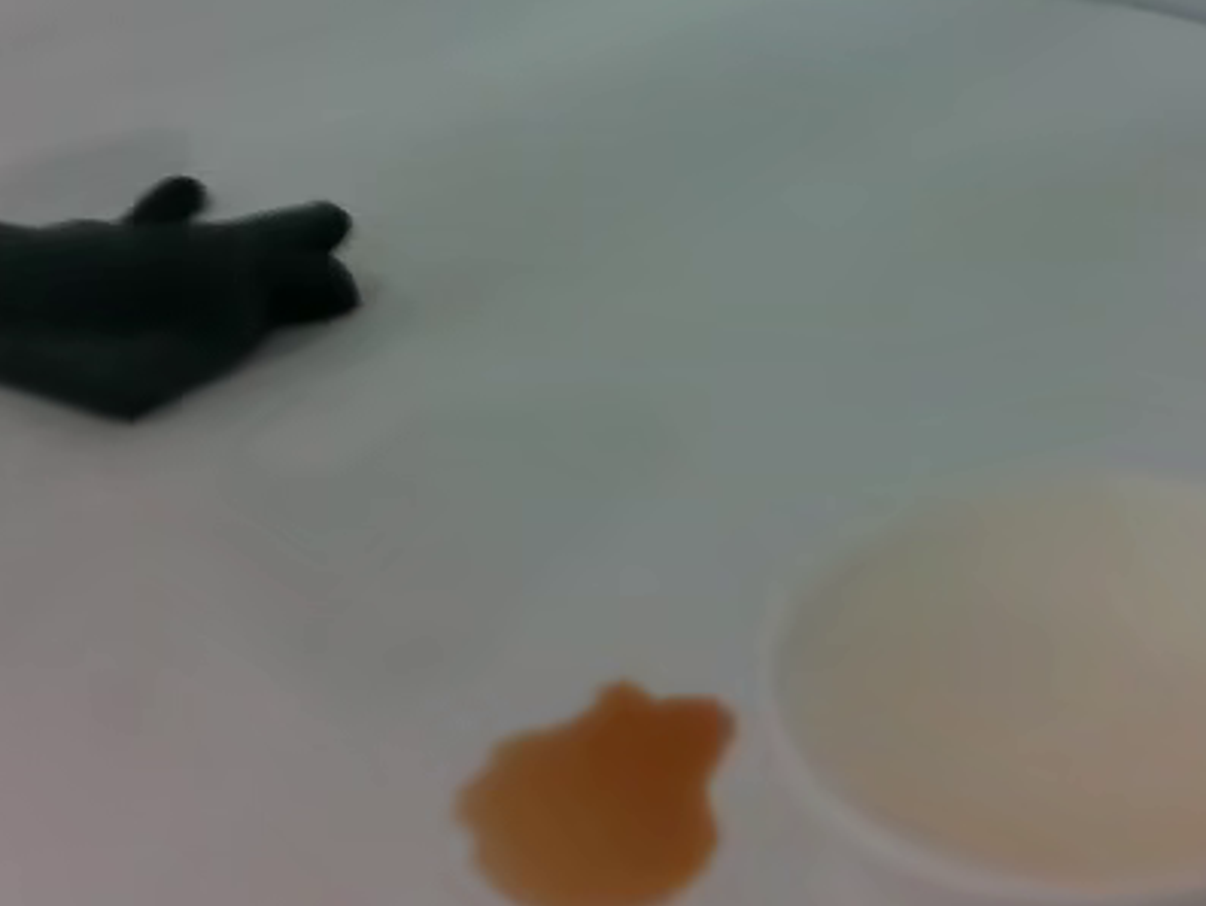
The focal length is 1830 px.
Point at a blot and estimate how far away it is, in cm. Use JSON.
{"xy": [603, 798], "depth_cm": 31.8}
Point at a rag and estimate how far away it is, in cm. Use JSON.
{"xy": [65, 302], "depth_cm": 44.6}
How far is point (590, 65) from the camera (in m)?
0.618
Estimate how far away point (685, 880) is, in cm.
30.0
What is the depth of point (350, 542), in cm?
39.2
